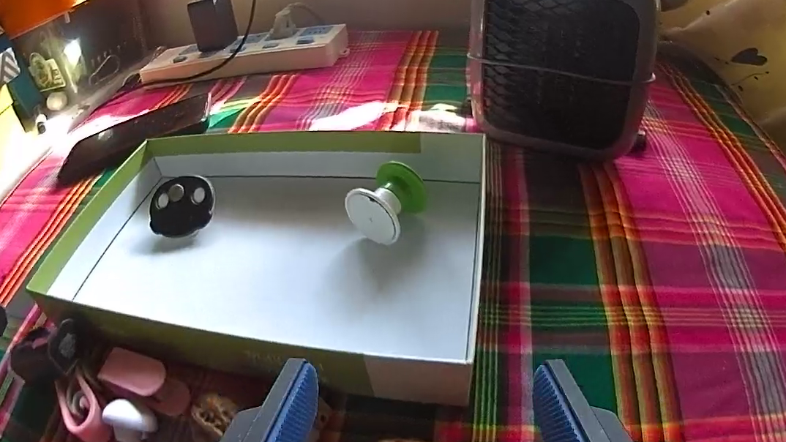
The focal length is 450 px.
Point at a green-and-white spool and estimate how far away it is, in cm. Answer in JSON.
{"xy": [373, 211], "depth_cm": 22.3}
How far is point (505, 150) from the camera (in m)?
0.302
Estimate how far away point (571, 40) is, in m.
0.232
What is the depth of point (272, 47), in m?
0.425
